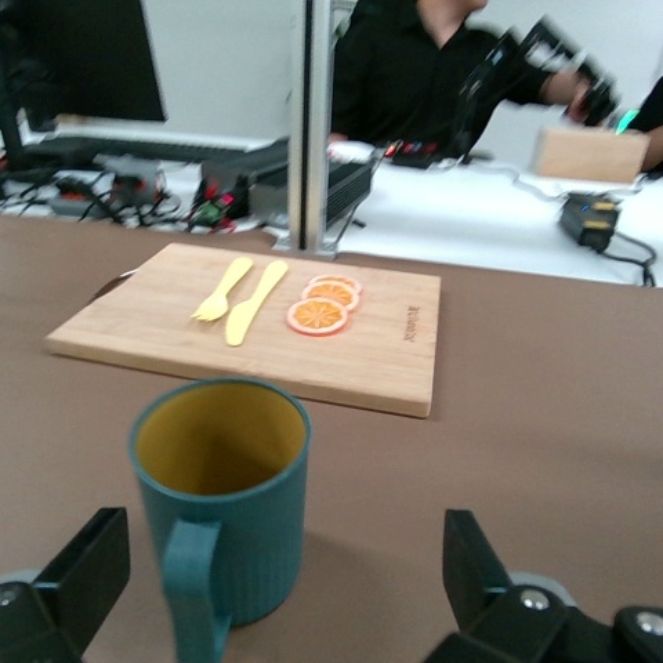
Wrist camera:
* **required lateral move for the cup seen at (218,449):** left
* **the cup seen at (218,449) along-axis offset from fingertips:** 12 cm
